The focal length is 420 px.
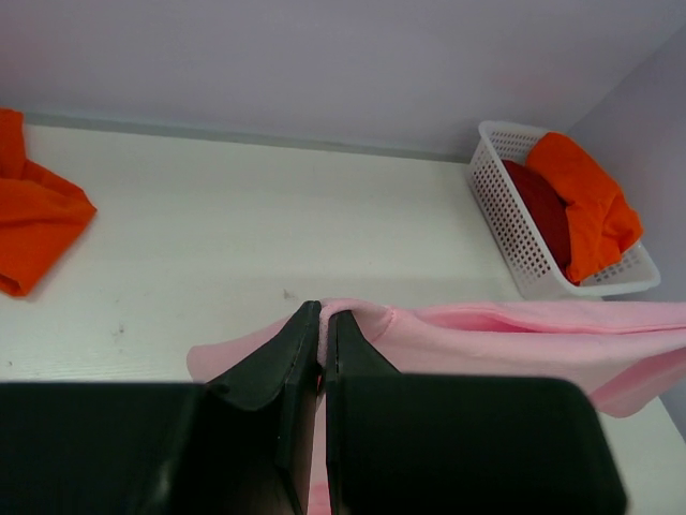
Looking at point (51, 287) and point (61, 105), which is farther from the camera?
point (61, 105)

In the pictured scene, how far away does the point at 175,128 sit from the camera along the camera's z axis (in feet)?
1.97

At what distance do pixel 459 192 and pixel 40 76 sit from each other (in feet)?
2.14

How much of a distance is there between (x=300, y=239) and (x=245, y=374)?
50.3 centimetres

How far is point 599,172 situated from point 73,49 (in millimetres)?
833

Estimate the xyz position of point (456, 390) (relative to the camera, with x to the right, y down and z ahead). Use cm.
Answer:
(1.0, 1.0, 3.4)

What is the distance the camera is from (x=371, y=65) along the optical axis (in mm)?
609

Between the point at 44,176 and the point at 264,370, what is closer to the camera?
the point at 264,370

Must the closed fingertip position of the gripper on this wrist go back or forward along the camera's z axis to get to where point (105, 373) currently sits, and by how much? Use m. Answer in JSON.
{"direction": "forward", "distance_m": 0.258}

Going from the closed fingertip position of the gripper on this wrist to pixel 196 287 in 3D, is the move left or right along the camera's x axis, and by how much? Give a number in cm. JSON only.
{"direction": "left", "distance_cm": 16.0}

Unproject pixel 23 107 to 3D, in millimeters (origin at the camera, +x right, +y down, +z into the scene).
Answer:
(-398, -197, 521)

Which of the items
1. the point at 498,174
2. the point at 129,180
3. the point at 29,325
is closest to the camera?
the point at 29,325

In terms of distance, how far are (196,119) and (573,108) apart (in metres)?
0.71

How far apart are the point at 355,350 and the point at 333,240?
20.04 inches

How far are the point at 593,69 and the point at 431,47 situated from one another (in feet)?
1.12

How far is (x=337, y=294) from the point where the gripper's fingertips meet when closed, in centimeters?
40.9

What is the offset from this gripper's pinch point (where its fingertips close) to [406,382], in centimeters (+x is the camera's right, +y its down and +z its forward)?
(1.1, -0.7, -11.4)

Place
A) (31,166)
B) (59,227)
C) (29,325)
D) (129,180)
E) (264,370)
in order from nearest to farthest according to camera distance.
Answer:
(264,370)
(29,325)
(59,227)
(31,166)
(129,180)

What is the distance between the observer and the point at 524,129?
30.73 inches

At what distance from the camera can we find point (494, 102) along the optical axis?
0.75 meters

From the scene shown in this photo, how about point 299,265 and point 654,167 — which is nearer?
point 299,265

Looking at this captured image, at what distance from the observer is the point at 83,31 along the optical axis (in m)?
0.47

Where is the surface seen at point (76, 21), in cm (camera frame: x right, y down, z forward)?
(-28.8, -26.6, 45.4)

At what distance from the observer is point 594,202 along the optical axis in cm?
70.9

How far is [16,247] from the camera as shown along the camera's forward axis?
40.4 cm

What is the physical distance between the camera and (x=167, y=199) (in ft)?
1.75

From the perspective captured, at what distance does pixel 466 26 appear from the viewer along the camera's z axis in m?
0.59
